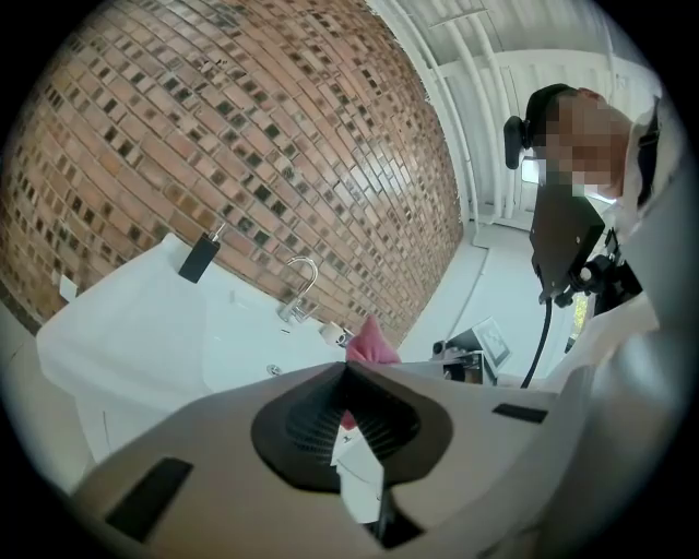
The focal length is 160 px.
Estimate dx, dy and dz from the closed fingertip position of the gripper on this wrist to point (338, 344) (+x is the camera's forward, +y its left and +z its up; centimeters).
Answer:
(74.1, 7.3, -31.5)

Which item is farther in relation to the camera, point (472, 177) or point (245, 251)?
point (472, 177)

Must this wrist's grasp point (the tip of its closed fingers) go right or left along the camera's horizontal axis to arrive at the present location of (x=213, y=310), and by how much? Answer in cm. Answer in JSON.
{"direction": "left", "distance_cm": 38.1}

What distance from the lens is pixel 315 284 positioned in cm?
77.6

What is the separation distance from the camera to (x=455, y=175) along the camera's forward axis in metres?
1.334

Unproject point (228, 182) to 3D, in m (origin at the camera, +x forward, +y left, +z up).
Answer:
(0.426, 0.398, 0.309)

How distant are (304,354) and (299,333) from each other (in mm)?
118

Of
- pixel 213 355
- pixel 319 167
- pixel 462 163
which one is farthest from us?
pixel 462 163

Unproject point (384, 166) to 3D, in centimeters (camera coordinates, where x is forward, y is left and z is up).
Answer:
(79.1, -19.1, 60.2)

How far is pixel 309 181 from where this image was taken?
59.3 cm

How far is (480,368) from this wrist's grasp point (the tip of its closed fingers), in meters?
0.153

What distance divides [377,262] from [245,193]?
2.532 ft

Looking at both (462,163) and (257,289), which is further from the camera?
(462,163)

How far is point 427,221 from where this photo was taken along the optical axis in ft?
4.033

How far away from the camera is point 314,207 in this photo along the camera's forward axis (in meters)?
0.644

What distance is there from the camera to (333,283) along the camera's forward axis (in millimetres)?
844

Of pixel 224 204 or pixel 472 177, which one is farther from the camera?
pixel 472 177

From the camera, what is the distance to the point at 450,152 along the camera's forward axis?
3.805 feet

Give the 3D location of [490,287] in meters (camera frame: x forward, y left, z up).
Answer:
(1.477, -1.538, -0.121)

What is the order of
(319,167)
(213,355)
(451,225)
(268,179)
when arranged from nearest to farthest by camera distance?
1. (213,355)
2. (268,179)
3. (319,167)
4. (451,225)

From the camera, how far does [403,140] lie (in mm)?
805

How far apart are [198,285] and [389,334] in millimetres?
1430

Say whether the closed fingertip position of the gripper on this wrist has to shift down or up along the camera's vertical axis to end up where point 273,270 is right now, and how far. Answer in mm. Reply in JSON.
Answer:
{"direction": "up", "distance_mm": 79}

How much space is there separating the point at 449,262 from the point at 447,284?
0.288m

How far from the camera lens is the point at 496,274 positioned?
149.9 centimetres

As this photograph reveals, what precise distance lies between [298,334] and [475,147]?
2.371m

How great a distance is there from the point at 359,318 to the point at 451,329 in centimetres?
112.7
